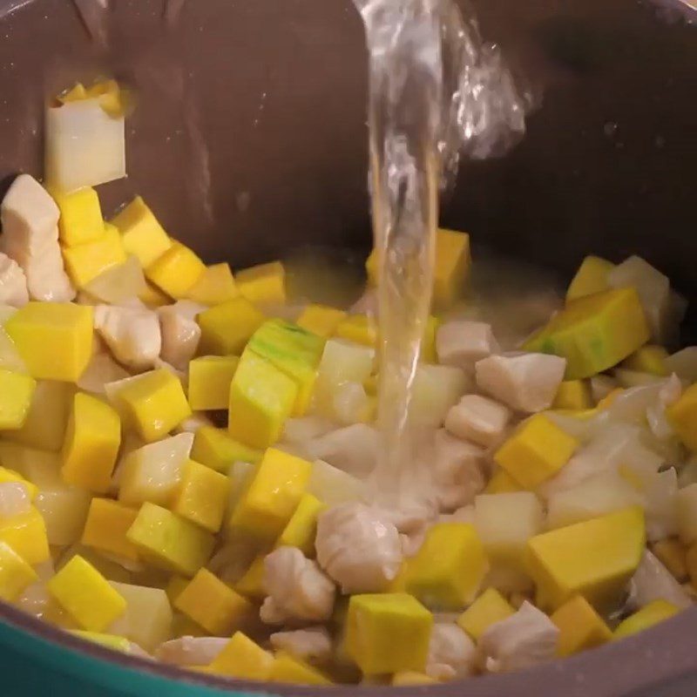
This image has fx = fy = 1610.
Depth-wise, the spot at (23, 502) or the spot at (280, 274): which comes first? The spot at (23, 502), I think.
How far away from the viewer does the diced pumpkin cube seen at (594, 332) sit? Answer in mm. 425 mm from the camera.
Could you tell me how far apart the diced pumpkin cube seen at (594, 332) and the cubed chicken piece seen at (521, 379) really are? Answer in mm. approx 27 mm
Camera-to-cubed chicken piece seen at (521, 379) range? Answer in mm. Roughly 411 mm.
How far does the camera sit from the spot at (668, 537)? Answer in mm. Looks like 385 mm.
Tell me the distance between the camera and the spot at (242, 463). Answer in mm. I'd estimate 403 mm.
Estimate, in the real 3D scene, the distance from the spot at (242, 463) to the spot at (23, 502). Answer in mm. They're about 56 mm apart.
